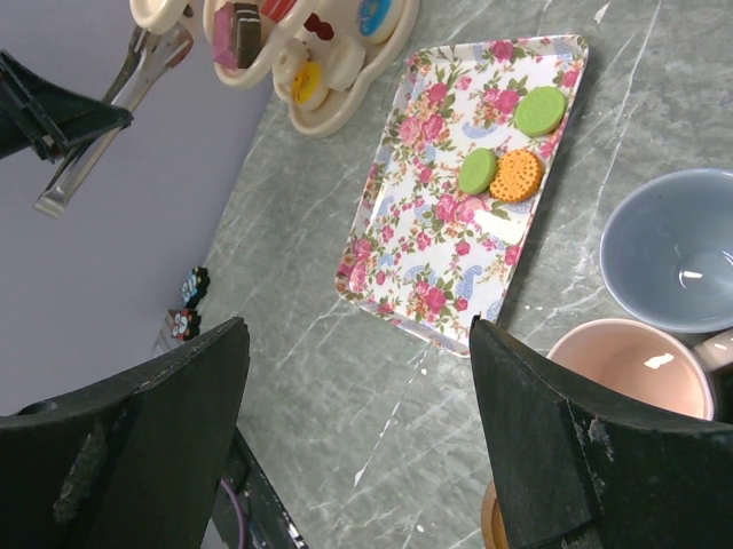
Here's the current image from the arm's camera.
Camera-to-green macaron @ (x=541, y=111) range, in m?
0.394 m
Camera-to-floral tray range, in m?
0.457 m
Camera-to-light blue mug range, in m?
0.268 m
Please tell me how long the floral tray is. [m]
0.297 m
